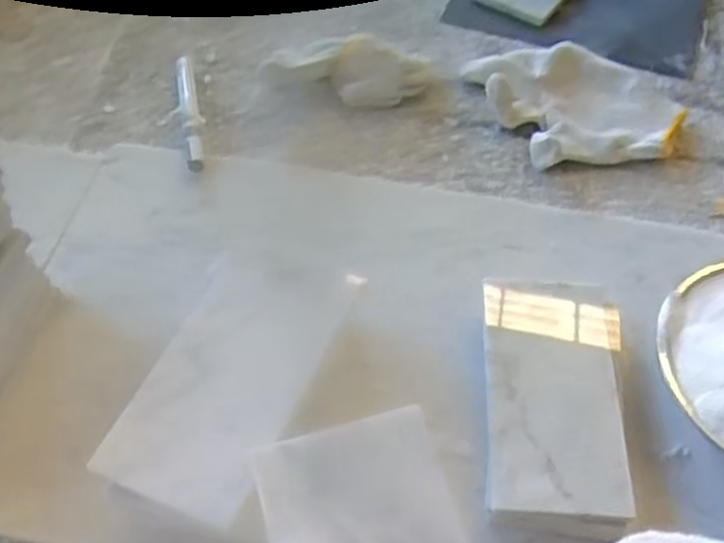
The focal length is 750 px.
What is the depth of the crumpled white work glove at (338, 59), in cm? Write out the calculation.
Edges: (278, 50), (423, 92)
Physical size ≈ 12.6 cm
Apparent size = sqrt((423 - 278)^2 + (92 - 50)^2) = 151 px
Depth = focal length * physical size / apparent size = 750 * 12.6 / 151 = 62.6 cm
